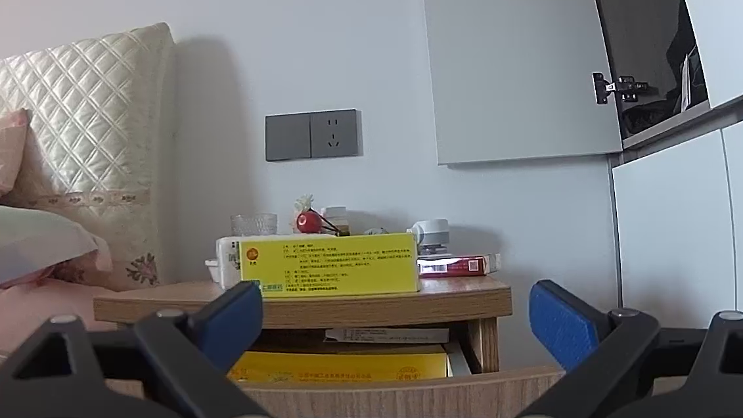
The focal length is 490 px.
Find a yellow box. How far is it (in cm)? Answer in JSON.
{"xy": [290, 267], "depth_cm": 43.0}
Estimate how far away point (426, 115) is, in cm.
90.4
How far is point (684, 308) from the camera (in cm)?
61.0
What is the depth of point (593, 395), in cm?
6.3
